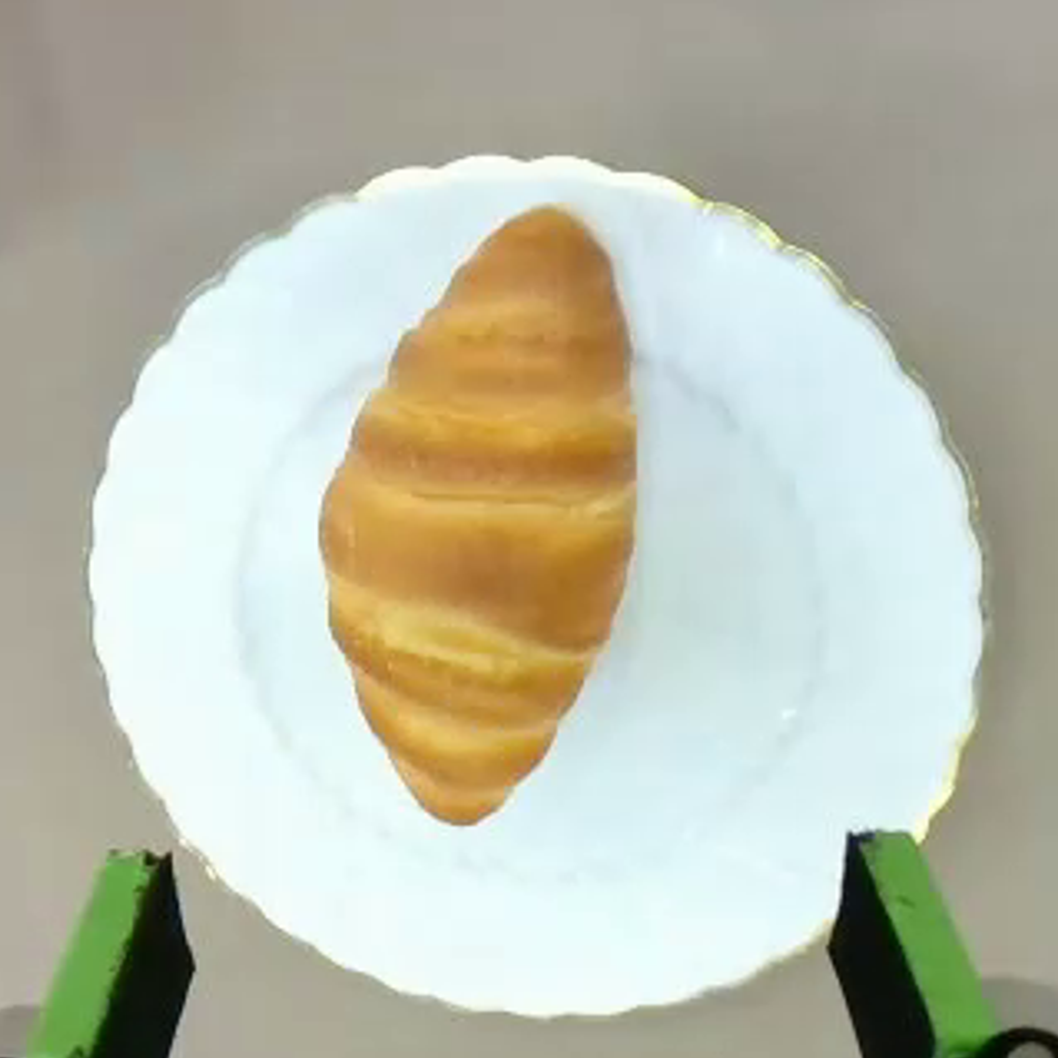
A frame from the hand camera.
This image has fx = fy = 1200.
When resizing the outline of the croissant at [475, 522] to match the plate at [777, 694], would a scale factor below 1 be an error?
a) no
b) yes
b)
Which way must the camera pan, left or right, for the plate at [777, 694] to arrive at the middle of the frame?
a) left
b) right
b)
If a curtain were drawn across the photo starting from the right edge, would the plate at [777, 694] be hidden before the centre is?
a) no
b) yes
b)
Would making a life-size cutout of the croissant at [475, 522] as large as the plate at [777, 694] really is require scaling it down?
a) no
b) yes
a)
